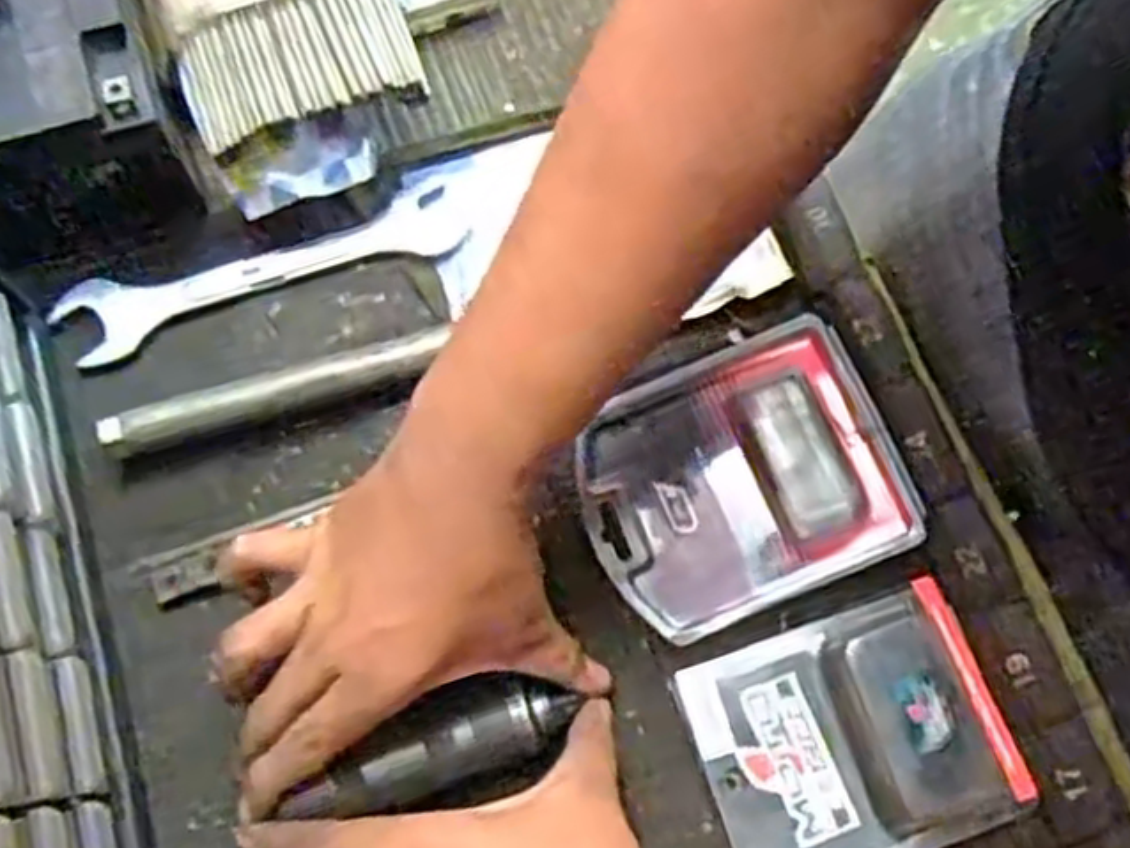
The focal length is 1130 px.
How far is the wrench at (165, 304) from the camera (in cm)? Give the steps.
Edges: (52, 325), (450, 192)
Physical size across the line of sight ≈ 21.1 cm
Size in pixels = sqrt((450 - 52)^2 + (325 - 192)^2) = 420 px
Distance = focal length * physical size / size in pixels = 1130 * 21.1 / 420 = 56.8 cm
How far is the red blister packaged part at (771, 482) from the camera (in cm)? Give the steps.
Edges: (592, 547), (883, 419)
Physical size across the line of sight ≈ 14.6 cm
Size in pixels = sqrt((883 - 592)^2 + (547 - 419)^2) = 318 px
Distance = focal length * physical size / size in pixels = 1130 * 14.6 / 318 = 51.9 cm
